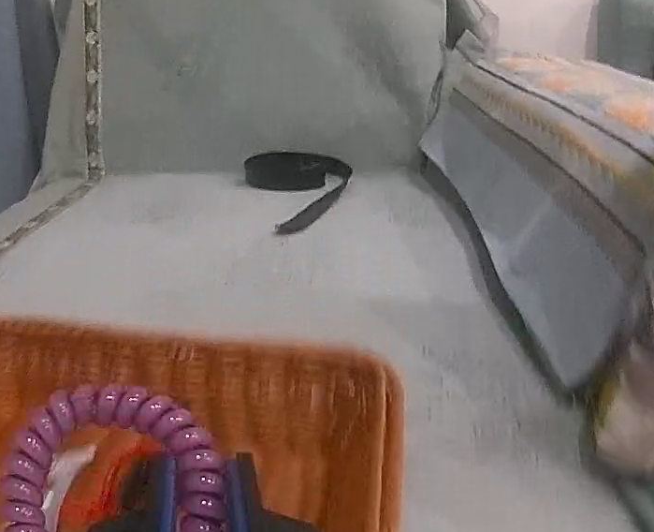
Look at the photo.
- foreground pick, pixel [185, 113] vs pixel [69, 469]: pixel [69, 469]
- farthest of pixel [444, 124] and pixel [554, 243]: pixel [444, 124]
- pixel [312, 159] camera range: 103 centimetres
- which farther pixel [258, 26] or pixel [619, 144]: pixel [258, 26]
